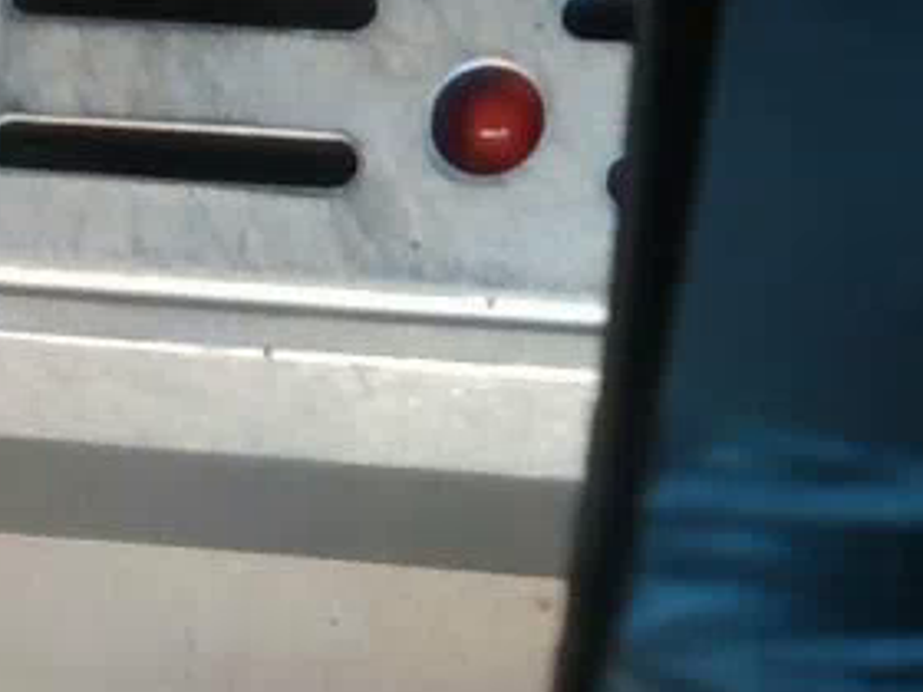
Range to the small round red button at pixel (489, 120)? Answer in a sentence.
The small round red button at pixel (489, 120) is at a depth of 190 millimeters.

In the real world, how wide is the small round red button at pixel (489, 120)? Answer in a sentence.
Side to side, the width of the small round red button at pixel (489, 120) is about 11 millimeters.

